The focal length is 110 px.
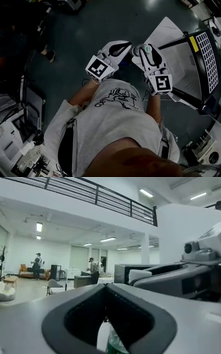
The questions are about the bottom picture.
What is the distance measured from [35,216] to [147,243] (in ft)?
13.972

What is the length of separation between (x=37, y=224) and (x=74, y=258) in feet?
12.420

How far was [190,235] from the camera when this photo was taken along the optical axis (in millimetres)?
3437

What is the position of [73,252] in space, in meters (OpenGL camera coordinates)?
(-2.299, 0.732, -6.697)

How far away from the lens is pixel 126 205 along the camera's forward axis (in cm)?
379.1

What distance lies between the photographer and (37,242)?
5.954 meters

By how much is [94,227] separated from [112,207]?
103.0cm

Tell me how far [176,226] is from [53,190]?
14.712ft

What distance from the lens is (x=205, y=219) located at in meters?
2.953

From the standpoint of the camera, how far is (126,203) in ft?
11.969

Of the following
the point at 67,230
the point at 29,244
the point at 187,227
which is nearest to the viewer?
the point at 187,227

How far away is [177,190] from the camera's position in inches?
210.60

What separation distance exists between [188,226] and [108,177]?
3.569 metres

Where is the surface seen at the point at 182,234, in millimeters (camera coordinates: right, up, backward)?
(2721, 1022, -3688)

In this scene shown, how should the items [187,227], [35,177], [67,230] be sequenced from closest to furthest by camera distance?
1. [35,177]
2. [187,227]
3. [67,230]

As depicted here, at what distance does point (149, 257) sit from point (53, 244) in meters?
5.703

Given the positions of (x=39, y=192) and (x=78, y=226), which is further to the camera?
(x=78, y=226)

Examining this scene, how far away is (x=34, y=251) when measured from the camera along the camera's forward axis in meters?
5.922

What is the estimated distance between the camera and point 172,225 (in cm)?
400.6

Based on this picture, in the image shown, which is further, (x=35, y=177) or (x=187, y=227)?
(x=187, y=227)

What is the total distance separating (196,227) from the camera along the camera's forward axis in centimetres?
323.3

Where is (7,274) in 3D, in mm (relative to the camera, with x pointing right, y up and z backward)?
(-5293, -866, -4733)

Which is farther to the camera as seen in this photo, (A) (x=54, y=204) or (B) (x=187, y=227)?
(B) (x=187, y=227)
